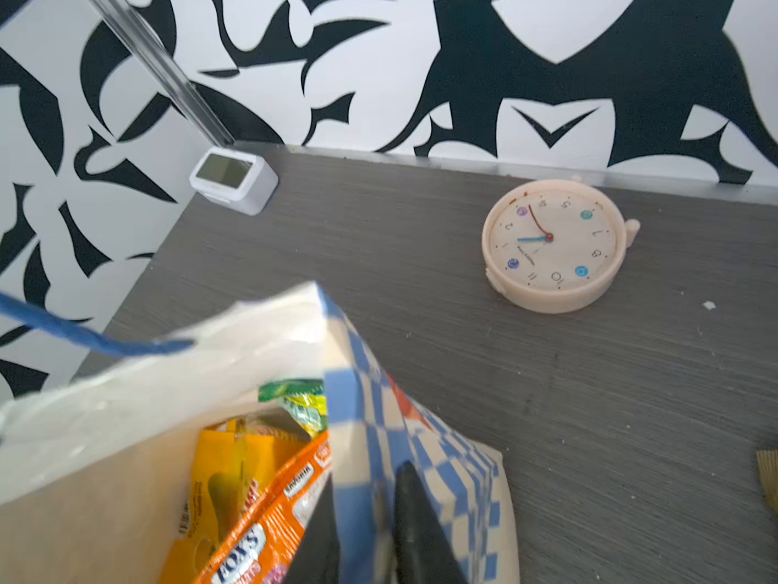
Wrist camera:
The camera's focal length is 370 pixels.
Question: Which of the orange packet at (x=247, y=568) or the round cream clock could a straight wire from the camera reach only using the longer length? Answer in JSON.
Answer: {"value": "the round cream clock"}

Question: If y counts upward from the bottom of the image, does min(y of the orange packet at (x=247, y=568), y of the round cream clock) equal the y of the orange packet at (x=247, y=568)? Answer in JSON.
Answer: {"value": "yes"}

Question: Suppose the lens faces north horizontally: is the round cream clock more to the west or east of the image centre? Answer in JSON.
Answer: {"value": "east"}

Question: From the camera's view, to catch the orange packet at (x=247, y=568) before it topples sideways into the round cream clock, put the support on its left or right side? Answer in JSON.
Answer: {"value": "right"}

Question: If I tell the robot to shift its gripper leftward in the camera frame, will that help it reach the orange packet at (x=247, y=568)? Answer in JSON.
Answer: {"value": "yes"}

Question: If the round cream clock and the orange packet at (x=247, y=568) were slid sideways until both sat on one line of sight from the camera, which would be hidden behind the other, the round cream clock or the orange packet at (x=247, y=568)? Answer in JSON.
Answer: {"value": "the round cream clock"}

